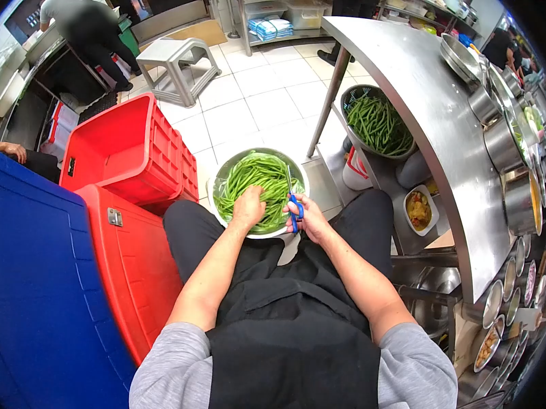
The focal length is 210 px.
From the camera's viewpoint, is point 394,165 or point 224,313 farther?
point 394,165

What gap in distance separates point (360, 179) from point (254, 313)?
0.67 m

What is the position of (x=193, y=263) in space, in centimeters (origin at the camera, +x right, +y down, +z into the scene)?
(-19.6, 14.7, 48.0)

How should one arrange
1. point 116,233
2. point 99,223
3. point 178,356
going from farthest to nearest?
point 116,233, point 99,223, point 178,356

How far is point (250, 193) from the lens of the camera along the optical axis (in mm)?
565

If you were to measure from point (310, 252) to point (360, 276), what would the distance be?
6.83 inches

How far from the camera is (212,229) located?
21.13 inches

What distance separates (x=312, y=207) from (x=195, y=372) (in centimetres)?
44.8

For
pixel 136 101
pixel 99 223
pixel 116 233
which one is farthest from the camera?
pixel 136 101

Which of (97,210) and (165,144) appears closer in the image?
(97,210)

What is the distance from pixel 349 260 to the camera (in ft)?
1.51

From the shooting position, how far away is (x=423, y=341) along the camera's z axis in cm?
22.0

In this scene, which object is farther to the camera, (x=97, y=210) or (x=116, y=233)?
(x=116, y=233)

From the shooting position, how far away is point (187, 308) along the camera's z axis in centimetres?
35.5

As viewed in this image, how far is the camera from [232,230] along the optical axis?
52.9cm

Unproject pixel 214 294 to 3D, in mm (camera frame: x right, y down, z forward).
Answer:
(-125, 198, 415)

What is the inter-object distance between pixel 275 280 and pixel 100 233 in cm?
46.0

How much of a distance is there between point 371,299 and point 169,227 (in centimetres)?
54.9

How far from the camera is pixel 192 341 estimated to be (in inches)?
10.70

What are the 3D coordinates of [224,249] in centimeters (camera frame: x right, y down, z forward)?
(-11.3, 10.6, 47.6)

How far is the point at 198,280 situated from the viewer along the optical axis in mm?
405

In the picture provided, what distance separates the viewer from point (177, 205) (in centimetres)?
54.3

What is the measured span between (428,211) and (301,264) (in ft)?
1.56
